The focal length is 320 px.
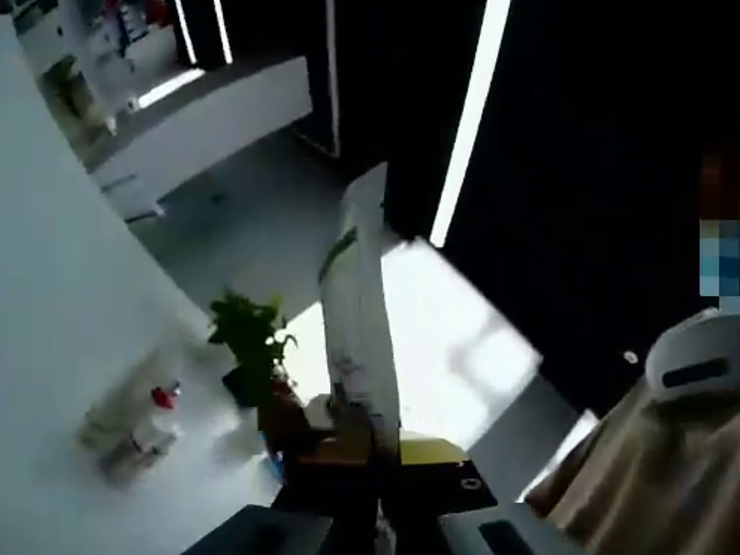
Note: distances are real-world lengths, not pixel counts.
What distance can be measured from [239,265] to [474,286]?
7.278 ft

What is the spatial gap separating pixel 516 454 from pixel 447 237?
6.923ft

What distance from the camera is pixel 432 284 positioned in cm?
290.1

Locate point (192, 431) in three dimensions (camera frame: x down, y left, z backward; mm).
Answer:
(332, 395, -556)

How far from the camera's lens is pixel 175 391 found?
12.58 inches

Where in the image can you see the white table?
[14, 422]

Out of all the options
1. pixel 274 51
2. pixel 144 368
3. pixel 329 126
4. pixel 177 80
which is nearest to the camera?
pixel 144 368

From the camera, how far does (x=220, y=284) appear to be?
8.679 feet

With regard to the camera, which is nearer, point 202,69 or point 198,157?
point 198,157

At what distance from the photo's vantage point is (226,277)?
2684 millimetres

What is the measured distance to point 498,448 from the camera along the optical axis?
82.93 inches

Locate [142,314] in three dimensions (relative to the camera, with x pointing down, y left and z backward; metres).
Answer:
(0.093, 0.631, -0.708)

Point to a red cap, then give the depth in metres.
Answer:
[165,398], 0.307 metres

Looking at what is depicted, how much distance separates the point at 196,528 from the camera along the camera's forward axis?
0.301 meters

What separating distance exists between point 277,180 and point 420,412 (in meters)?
2.725

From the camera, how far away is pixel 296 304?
2.672 m

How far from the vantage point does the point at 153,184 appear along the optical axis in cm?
224.3

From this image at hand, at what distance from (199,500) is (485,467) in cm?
231.1

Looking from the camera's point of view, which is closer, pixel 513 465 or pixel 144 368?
pixel 144 368
